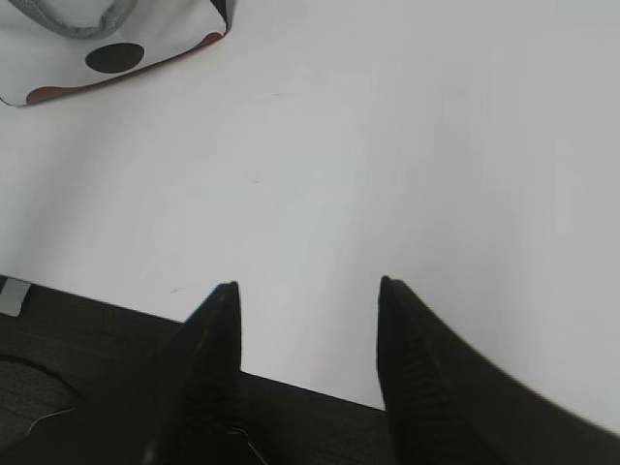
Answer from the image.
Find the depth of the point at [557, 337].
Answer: Approx. 38.6 cm
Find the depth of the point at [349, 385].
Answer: Approx. 38.0 cm
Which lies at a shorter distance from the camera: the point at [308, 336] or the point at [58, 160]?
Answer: The point at [308, 336]
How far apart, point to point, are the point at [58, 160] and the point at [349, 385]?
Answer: Approx. 34.4 cm
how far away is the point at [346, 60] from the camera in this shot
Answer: Approx. 49.5 cm
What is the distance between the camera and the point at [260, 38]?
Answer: Approx. 51.0 cm
